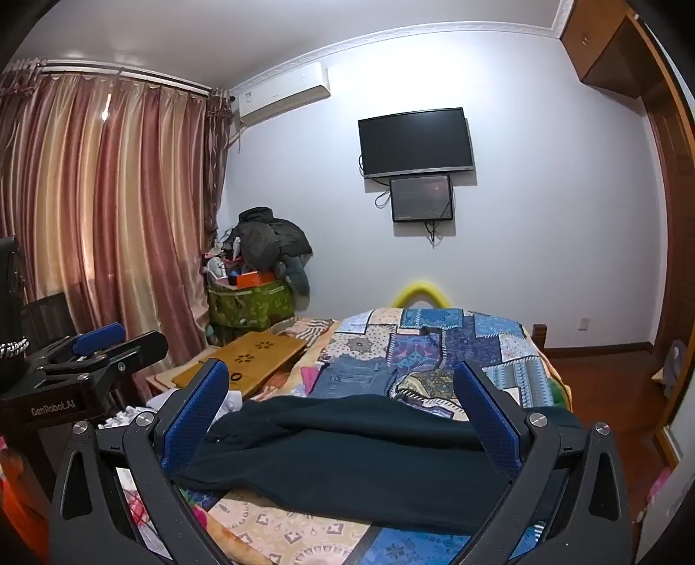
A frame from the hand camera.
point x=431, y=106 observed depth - 1.42 metres
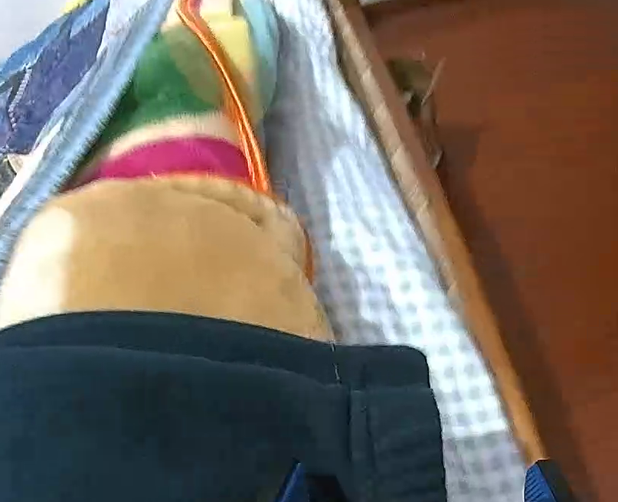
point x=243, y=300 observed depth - 0.16 metres
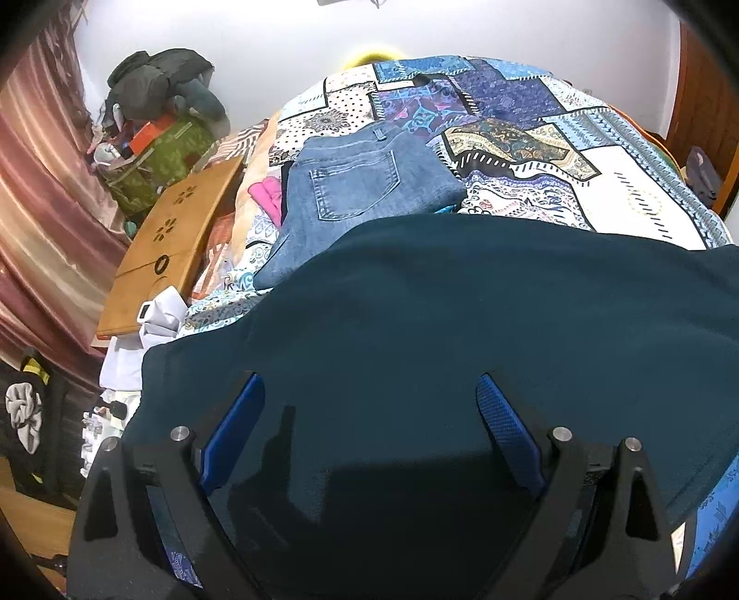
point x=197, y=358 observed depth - 0.22 metres
